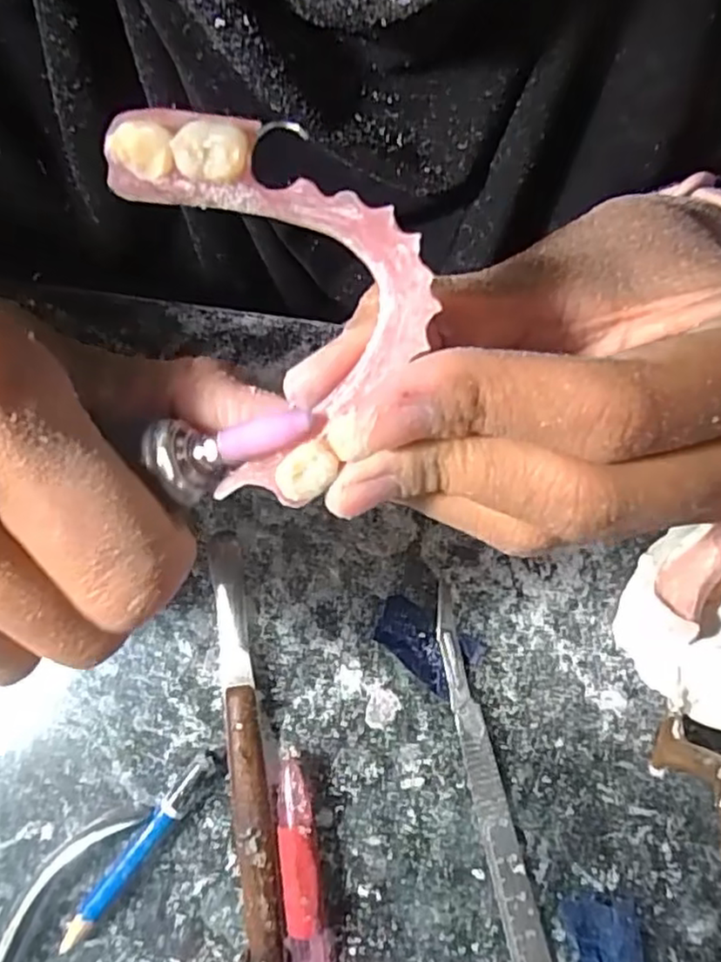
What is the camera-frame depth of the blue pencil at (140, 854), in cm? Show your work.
Opposite edges: (221, 750), (62, 955)
True size across the line of sight ≈ 7.7 cm
Size in the image = √((221 − 62)² + (955 − 750)²) = 259 px
Focal length ≈ 670 px
Distance = focal length × true size / size in the image = 670 × 7.7 / 259 = 19.9 cm
